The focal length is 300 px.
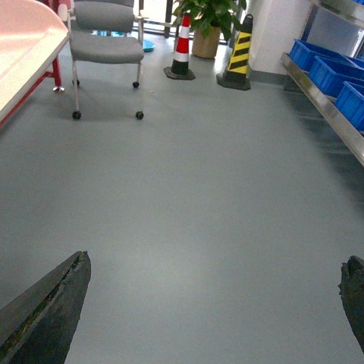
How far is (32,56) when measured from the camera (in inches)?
11.76

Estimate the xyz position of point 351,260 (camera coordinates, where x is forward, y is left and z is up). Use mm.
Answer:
(94, -53, -25)

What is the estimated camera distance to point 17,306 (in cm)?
7.2

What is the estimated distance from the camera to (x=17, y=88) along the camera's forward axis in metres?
0.268

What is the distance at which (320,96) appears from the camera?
7.197 feet

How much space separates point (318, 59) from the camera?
2.333 m

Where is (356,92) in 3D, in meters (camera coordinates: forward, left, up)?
(1.864, -1.077, 0.551)

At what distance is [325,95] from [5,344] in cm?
241.6

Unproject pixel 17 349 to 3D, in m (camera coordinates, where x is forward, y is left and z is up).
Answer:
(0.065, 0.035, -0.036)

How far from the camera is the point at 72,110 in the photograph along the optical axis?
2.257 m

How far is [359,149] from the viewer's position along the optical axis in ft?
5.606

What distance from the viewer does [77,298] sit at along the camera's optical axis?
0.090 m

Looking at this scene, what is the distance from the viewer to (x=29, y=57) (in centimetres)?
29.6

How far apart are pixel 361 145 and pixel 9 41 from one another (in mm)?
1832
